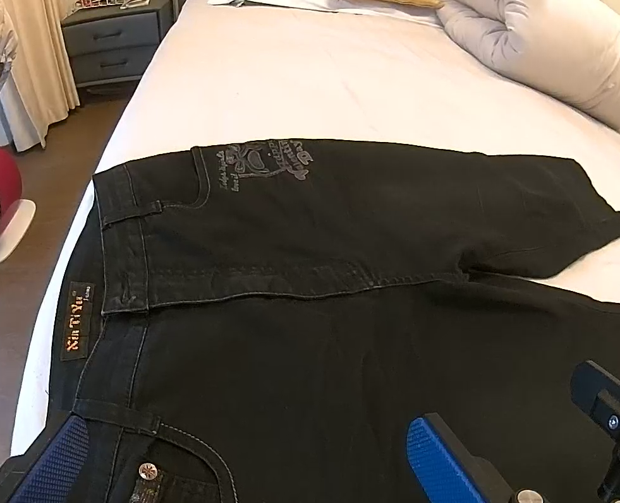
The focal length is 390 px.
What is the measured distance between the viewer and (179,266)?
278 mm

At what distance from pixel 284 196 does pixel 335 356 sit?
0.537 ft

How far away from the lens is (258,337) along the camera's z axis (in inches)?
9.80

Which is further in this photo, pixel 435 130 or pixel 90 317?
pixel 435 130

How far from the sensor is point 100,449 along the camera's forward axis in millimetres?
179

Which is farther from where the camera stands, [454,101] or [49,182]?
[49,182]

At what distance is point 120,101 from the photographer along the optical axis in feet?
5.504

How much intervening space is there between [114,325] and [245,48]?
0.670m

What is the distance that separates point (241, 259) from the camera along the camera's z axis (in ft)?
0.965

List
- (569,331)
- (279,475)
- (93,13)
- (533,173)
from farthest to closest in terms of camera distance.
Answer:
(93,13)
(533,173)
(569,331)
(279,475)

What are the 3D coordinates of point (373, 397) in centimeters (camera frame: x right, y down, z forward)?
(4.1, 9.0, 23.0)

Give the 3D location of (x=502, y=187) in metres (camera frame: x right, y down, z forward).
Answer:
(0.235, -0.084, 0.431)

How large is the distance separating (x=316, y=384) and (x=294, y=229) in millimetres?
138

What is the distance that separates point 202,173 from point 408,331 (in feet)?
0.757

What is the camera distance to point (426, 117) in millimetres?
577

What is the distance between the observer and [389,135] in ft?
1.686

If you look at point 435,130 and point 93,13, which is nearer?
point 435,130

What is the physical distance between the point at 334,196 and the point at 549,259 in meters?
0.240

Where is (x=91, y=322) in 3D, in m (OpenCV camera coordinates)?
(-0.149, 0.046, 0.235)

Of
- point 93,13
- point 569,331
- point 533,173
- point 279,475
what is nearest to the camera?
point 279,475

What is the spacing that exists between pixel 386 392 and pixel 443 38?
111.2 centimetres

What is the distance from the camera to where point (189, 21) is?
0.881m

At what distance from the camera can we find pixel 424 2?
1.073 m
